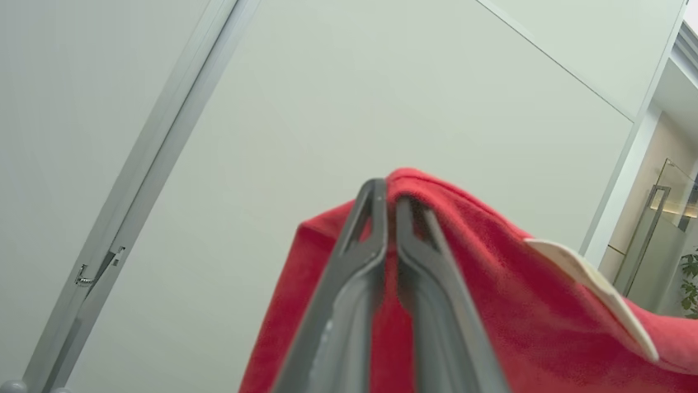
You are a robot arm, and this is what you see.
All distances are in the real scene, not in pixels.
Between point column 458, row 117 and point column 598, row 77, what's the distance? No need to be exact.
16 inches
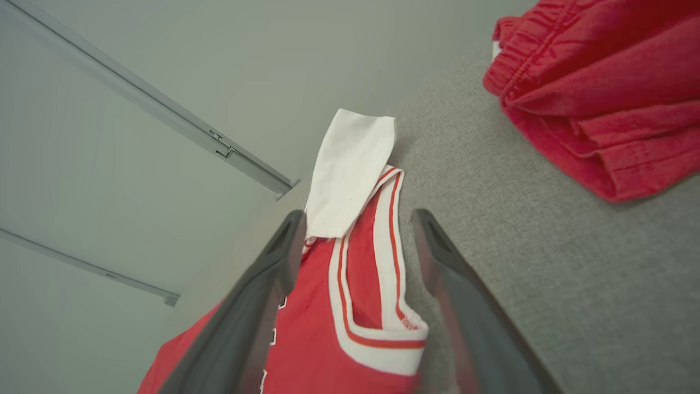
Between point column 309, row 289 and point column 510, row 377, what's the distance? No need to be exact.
7 inches
